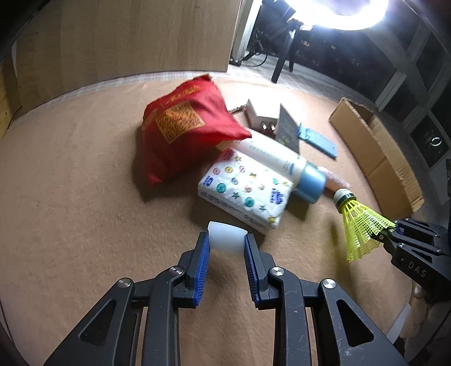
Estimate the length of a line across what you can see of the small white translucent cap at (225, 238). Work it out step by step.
True size ≈ 2.0 cm
Edges: (223, 252), (228, 224)
Apparent size = √((228 - 223)² + (252 - 224)²) = 28 px
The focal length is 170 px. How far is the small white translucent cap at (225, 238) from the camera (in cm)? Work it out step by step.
Depth = focal length × true size / apparent size = 170 × 2.0 / 28 = 12.1 cm
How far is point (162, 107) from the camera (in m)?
0.148
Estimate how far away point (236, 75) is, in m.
0.319
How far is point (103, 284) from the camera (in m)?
0.103
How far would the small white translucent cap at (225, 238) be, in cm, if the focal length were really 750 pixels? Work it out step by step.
Depth = focal length × true size / apparent size = 750 × 2.0 / 28 = 53.6 cm
